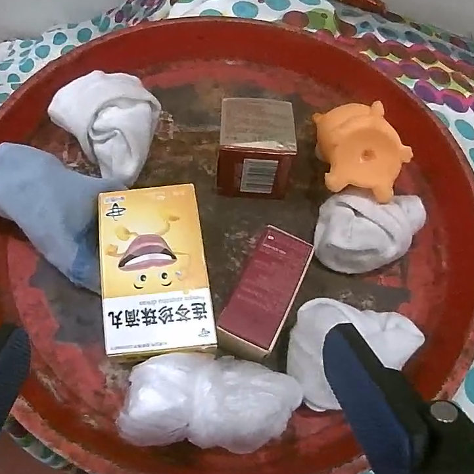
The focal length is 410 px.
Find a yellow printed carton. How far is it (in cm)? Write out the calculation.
Pixel: (150, 246)
Endpoints: (101, 275), (206, 266)
Span in pixels = sqrt((206 - 101)**2 + (275 - 266)**2) = 105 px
Actual span ~ 5.0 cm
Distance = focal length * actual span / span in pixels = 410 * 5.0 / 105 = 19.5 cm
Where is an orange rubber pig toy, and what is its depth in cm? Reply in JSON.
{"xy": [362, 152], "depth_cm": 20.7}
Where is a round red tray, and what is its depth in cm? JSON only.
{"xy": [198, 62], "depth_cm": 32.5}
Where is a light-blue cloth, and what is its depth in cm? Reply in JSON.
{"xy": [26, 184], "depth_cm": 20.7}
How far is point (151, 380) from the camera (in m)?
0.160
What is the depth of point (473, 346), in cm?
15.7
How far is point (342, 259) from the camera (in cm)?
21.1
